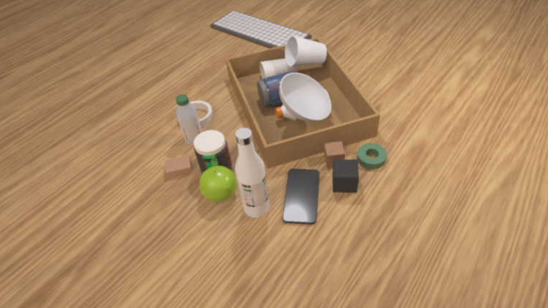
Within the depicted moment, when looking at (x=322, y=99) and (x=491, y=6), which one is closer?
(x=322, y=99)

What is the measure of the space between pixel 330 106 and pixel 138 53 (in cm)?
75.2

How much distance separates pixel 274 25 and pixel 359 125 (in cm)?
63.5

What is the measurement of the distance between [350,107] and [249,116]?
29.2 cm

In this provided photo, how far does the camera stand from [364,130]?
99.2 centimetres

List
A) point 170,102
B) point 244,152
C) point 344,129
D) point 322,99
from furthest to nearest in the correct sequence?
point 170,102 > point 322,99 > point 344,129 > point 244,152

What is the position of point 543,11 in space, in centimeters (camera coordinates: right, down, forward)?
(97.0, -51.5, 139.9)

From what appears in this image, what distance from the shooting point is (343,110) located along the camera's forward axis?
3.611 feet

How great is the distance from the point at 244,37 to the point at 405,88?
0.58 metres

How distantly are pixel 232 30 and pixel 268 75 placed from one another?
0.35 metres

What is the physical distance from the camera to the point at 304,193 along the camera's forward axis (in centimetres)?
90.3

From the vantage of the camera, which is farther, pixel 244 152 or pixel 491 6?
pixel 491 6

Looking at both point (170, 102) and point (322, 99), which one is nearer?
point (322, 99)

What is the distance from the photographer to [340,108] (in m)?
1.11

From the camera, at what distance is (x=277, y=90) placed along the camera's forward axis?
1.08 m

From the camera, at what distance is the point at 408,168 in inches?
37.09

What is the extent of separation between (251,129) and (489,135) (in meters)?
0.62

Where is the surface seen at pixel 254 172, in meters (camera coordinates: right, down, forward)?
(-0.037, 0.037, 0.775)

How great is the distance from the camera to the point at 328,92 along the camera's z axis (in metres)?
1.16

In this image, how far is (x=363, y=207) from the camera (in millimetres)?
874

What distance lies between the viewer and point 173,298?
0.76 meters

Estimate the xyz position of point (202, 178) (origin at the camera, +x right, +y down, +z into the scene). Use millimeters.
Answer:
(-159, 55, 881)

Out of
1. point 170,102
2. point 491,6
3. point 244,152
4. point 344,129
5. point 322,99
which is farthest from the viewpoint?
point 491,6
